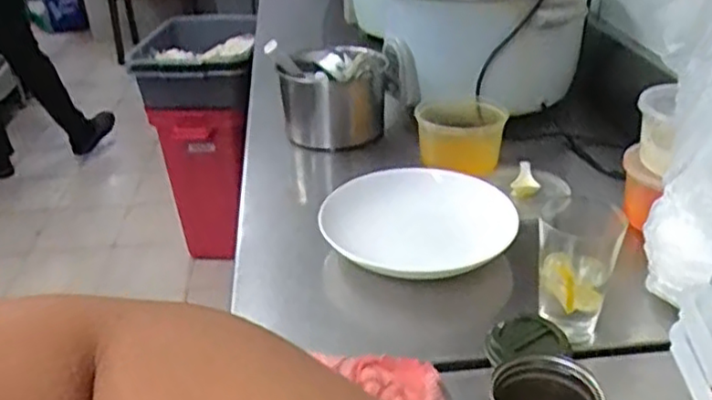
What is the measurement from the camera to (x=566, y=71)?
1.251m

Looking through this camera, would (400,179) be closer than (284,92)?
Yes

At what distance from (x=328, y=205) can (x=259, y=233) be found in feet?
0.865

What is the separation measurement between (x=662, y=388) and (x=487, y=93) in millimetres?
610

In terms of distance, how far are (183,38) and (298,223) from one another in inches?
52.85

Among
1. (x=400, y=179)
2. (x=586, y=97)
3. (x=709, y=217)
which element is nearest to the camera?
(x=709, y=217)

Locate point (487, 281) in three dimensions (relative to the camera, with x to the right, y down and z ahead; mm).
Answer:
(164, 101, 865)

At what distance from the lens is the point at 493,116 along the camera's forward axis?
1.172 meters

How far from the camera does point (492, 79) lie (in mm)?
1184

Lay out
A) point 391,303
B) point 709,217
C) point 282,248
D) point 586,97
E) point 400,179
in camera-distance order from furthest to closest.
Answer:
1. point 586,97
2. point 282,248
3. point 400,179
4. point 391,303
5. point 709,217

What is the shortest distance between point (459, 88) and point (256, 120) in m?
0.385

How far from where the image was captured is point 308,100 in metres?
1.203

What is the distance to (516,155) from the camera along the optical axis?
1132mm

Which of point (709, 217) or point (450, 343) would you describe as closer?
point (709, 217)

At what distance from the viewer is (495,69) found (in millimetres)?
1176

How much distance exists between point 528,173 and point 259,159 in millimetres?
469

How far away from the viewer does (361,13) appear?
6.028ft

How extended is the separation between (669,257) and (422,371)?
1.043 feet

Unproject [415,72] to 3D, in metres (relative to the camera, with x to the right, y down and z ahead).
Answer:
(0.110, -0.235, 1.287)

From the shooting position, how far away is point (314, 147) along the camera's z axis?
1242mm

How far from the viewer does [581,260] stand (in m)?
0.742

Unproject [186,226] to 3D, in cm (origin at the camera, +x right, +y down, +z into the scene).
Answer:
(-63.7, 9.8, 262.5)

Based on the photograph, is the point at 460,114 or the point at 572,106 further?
the point at 572,106
